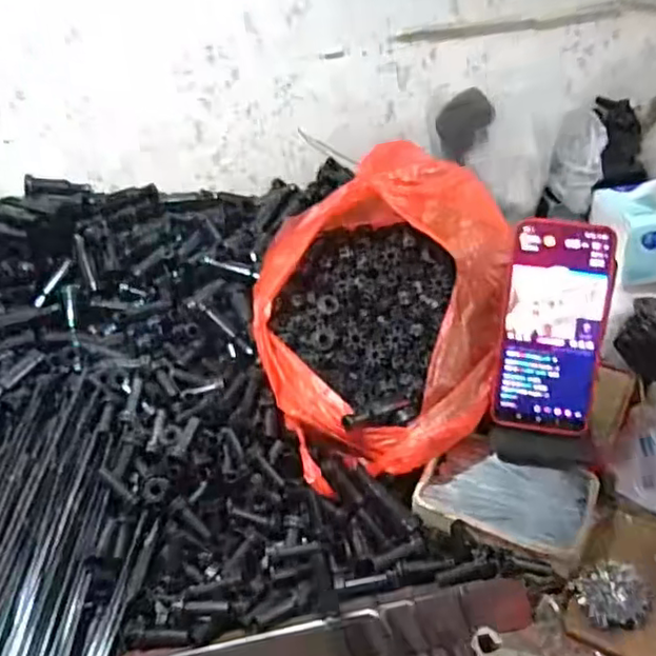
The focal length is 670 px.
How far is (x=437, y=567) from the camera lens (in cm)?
48.2

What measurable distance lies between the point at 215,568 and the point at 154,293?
0.32 meters

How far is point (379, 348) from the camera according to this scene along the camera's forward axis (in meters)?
0.57

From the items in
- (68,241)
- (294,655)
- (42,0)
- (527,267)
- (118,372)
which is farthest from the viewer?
(68,241)

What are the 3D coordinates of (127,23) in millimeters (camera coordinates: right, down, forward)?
(-201, -307, 692)

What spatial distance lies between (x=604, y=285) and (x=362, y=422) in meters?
0.21

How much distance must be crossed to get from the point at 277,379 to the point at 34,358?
0.26 m

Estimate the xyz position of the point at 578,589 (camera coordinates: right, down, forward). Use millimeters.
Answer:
(182, 189, 472)

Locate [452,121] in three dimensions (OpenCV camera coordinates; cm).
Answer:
(13.0, -21.5, 68.9)

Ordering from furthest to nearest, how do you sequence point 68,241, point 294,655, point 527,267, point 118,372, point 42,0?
point 68,241
point 42,0
point 118,372
point 527,267
point 294,655

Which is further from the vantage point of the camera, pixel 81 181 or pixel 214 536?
pixel 81 181

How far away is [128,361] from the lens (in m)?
0.62

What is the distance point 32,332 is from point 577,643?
578mm

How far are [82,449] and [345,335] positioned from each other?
0.23 m

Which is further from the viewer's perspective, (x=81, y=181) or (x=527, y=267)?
(x=81, y=181)

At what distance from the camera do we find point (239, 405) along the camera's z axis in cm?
56.5

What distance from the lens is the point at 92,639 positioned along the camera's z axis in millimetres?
463

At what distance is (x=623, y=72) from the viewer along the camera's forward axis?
80.1cm

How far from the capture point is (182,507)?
0.53m

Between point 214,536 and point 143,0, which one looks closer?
point 214,536

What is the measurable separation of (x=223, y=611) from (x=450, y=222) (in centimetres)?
34.4

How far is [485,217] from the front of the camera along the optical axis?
0.56m

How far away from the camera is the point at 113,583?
48.8 centimetres
